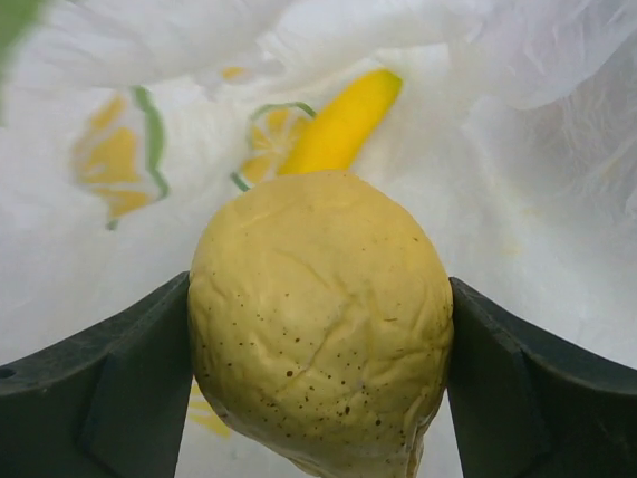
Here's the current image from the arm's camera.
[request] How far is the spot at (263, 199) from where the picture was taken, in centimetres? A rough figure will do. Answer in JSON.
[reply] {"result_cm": 12}
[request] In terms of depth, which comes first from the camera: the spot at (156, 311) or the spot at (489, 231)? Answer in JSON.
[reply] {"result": "spot at (156, 311)"}
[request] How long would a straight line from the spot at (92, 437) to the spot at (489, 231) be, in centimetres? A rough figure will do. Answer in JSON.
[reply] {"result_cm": 26}
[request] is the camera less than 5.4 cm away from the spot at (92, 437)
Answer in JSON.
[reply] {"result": false}
